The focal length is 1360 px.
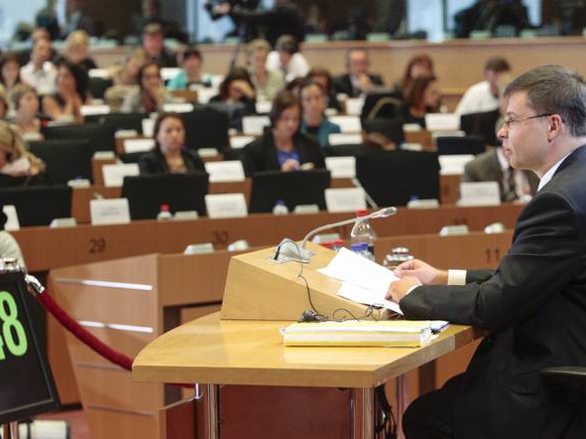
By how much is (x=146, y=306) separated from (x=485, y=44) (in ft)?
35.3

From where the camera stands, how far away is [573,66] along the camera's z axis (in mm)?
14215

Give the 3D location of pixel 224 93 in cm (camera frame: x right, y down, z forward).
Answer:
(-60, -111, 1192)

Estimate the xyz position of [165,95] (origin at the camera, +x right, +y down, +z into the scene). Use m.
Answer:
(-1.08, -1.06, 11.58)

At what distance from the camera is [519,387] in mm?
3128

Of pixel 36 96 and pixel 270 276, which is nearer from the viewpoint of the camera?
pixel 270 276

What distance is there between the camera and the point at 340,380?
2.74 meters

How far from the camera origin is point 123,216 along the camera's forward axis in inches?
250

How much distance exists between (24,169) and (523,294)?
4.33 meters

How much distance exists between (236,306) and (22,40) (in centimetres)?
1602

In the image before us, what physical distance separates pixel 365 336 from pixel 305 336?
0.14m

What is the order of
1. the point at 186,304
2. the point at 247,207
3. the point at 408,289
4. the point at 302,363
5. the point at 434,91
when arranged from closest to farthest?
the point at 302,363
the point at 408,289
the point at 186,304
the point at 247,207
the point at 434,91

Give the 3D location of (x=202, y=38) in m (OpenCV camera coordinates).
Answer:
(-1.23, -2.45, 18.39)

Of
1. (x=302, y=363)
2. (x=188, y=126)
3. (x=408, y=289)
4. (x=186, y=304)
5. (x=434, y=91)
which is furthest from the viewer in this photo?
(x=434, y=91)

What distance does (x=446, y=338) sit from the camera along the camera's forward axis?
3.02m

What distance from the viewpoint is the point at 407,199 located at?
7950 mm

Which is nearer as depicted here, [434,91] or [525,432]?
[525,432]

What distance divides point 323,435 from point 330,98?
9.40 meters

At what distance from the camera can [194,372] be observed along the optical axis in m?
2.81

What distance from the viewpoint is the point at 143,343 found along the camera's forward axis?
16.9ft

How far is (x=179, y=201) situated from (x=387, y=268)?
122 inches

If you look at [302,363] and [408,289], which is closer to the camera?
[302,363]

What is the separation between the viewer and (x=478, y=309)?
123 inches
